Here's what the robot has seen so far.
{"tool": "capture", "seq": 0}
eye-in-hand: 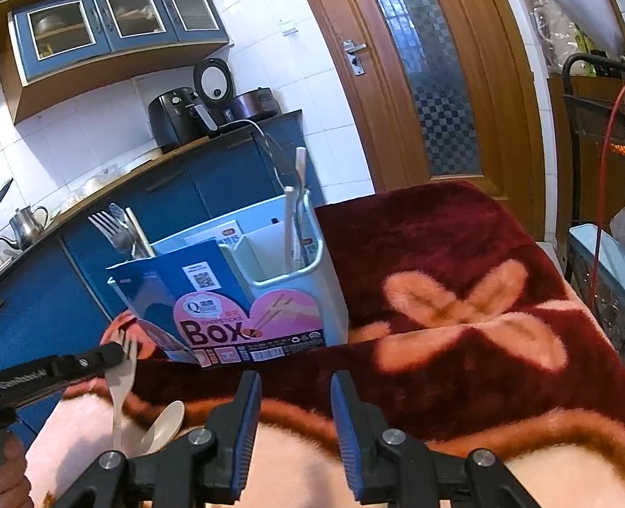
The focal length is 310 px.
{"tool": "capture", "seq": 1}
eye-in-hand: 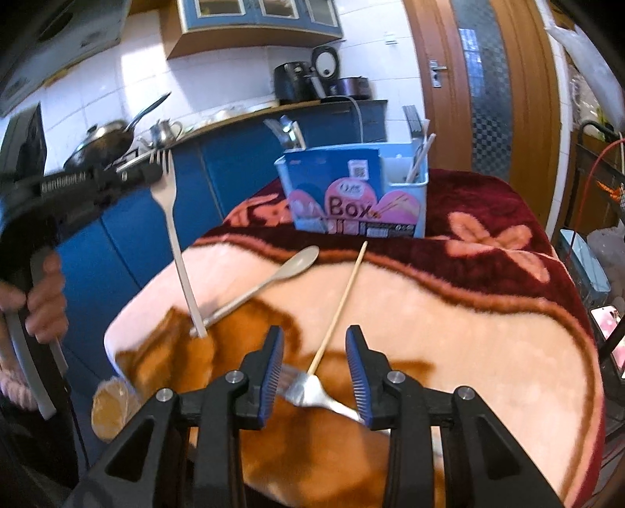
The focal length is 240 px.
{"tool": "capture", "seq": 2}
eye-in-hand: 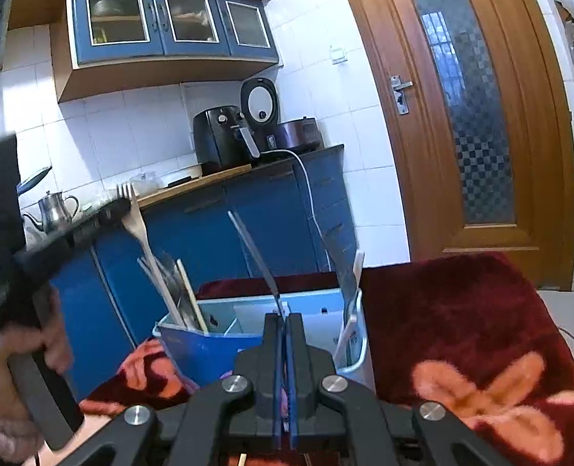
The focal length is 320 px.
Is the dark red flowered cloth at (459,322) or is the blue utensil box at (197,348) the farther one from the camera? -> the dark red flowered cloth
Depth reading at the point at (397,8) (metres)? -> 1.094 m
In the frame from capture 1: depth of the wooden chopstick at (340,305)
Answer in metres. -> 0.215 m
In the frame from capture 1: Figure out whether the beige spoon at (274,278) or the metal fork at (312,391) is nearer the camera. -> the metal fork
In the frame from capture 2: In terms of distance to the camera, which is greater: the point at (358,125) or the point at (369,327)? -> the point at (358,125)
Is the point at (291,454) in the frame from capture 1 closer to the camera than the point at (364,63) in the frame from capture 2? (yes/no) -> yes
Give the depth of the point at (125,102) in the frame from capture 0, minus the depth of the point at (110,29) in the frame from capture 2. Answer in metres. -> 0.299 m
